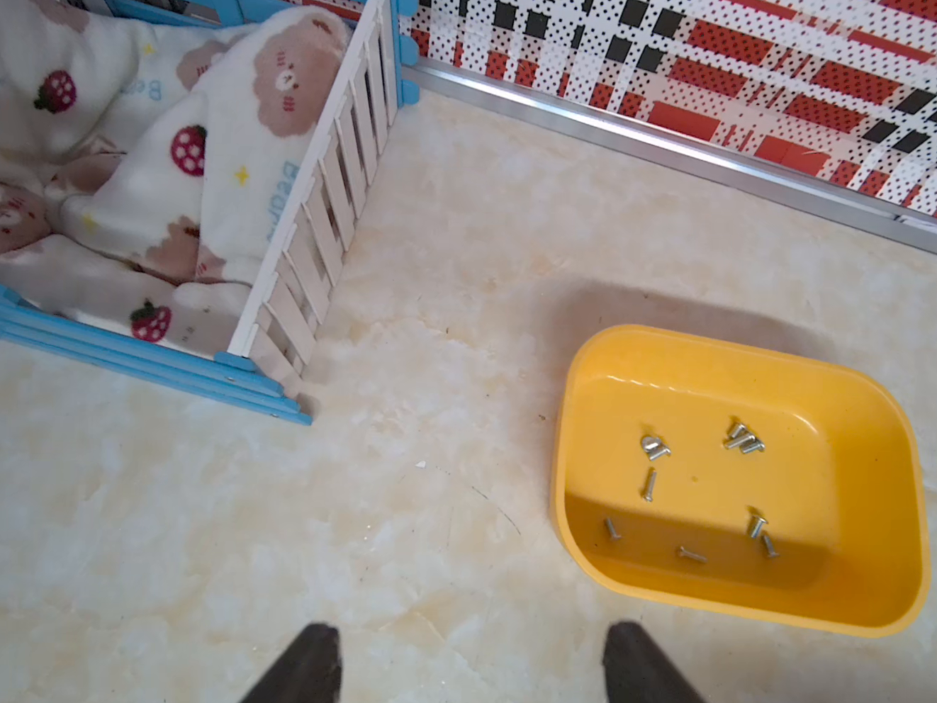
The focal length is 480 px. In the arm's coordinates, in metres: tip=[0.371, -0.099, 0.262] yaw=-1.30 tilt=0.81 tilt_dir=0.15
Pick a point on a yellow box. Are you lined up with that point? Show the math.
Yellow box: at (831, 483)
Spot straight below the gripper: (422, 583)
Error right in the image ~ 0.319 m
Error up in the image ~ 0.067 m
Image right, in the arm's axes = (cos(yaw), sin(yaw)) = (cos(-1.30), sin(-1.30)) = (0.267, -0.964)
Image up, in the arm's axes = (-sin(yaw), cos(yaw)) = (0.964, 0.267)
Move = error right * image right + error up * image up = 0.319 * (0.267, -0.964) + 0.067 * (0.964, 0.267) = (0.150, -0.290) m
Target = tip + move = (0.371, -0.099) + (0.150, -0.290) = (0.521, -0.389) m
Distance to move = sqrt(0.150**2 + (-0.290)**2) = 0.326 m
Lined up (within 0.02 m)? 0.326 >= 0.02, so no
